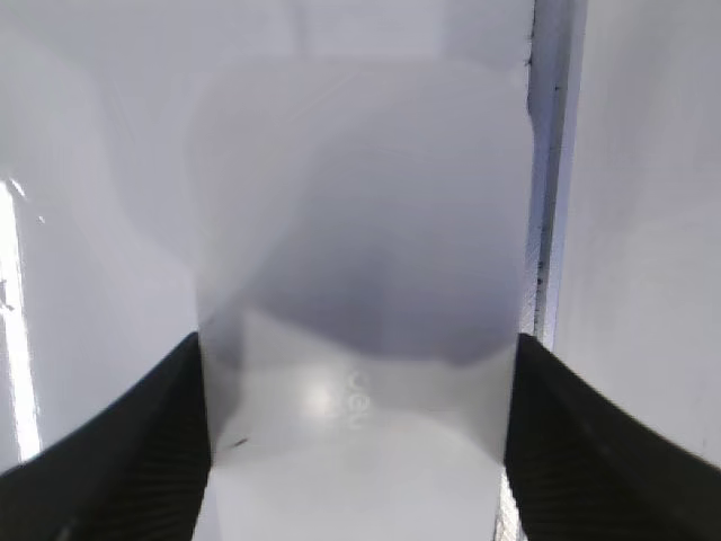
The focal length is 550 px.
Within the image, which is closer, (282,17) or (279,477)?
(279,477)

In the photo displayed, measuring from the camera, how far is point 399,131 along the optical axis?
9.8 cm

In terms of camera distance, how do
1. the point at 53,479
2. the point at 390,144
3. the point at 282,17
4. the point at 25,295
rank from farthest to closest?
the point at 25,295 > the point at 282,17 > the point at 390,144 > the point at 53,479

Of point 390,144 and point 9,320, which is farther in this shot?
point 9,320

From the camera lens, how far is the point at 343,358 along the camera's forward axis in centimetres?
10.5

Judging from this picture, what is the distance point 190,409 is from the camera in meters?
0.097

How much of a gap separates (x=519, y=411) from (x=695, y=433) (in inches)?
7.19

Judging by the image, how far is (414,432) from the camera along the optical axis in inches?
4.37

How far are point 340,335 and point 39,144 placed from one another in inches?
6.29

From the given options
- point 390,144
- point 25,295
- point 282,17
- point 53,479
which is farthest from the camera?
point 25,295

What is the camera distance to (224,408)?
0.109 metres

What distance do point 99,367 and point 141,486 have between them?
0.534 ft

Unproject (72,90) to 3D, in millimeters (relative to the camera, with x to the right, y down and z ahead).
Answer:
(-104, -57, 199)

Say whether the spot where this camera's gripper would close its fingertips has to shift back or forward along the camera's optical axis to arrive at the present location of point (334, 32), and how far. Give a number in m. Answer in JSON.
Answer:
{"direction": "forward", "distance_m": 0.074}

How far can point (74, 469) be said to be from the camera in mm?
71

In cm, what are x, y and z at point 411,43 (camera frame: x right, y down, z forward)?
(1.7, -7.3, 19.5)

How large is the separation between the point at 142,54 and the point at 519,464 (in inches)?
7.05

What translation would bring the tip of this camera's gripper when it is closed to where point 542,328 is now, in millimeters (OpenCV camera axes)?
(74, 6, 104)

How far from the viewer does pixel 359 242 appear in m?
0.101

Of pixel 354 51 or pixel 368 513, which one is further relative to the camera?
pixel 354 51

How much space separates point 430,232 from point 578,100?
136 mm

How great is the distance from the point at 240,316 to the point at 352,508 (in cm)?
4.9

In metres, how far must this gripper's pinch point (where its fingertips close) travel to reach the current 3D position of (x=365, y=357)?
0.016

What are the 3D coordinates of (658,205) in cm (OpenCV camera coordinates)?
(11.4, -1.7, 21.6)

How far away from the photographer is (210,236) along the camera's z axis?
101mm

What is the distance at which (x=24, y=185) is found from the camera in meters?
0.206

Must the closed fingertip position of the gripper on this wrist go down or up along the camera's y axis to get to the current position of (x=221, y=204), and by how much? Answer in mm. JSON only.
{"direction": "up", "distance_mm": 34}
